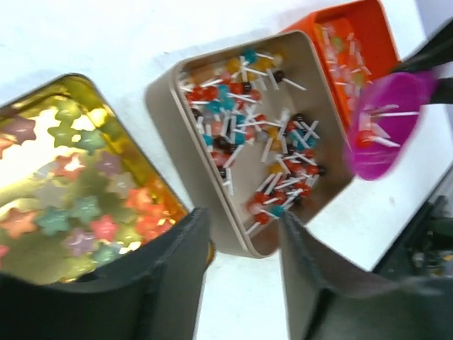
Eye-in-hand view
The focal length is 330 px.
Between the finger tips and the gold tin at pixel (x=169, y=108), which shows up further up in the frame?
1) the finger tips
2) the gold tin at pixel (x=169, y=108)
2
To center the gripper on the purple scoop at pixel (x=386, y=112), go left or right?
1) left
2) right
2
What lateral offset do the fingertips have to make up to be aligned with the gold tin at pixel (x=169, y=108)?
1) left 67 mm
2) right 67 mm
1
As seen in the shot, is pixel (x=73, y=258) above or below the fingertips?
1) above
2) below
2
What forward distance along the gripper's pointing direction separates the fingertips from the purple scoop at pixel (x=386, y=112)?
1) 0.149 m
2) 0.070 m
1
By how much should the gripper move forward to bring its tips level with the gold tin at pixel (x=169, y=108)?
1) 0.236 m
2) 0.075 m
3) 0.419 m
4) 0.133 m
4
